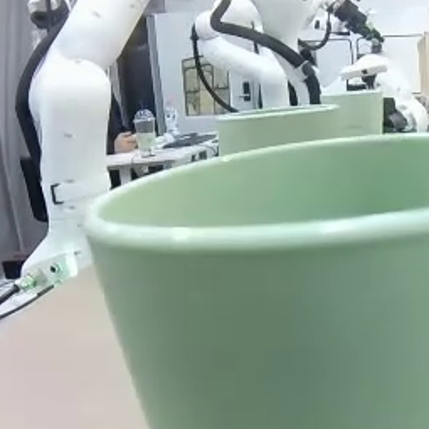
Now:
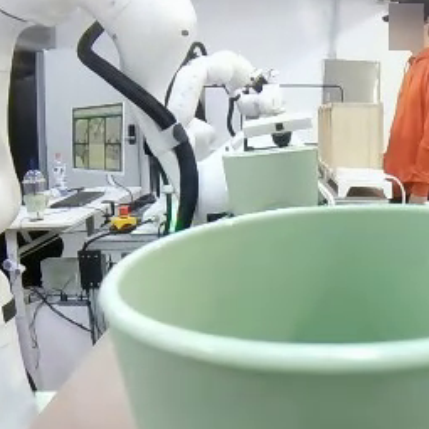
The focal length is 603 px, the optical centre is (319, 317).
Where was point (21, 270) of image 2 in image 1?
hidden
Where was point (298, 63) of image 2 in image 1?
[405, 13]
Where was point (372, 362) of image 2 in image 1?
moved
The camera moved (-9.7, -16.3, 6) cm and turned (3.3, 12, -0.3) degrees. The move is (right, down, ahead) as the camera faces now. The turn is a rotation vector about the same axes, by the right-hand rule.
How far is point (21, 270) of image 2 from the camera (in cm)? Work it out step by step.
Match in image 1: hidden, so can't triangulate
Depth ≈ 224.2 cm
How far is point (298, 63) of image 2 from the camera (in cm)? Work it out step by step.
Match in image 1: (405, 13)
Lens distortion: too large to triangulate
Depth ≈ 546.2 cm
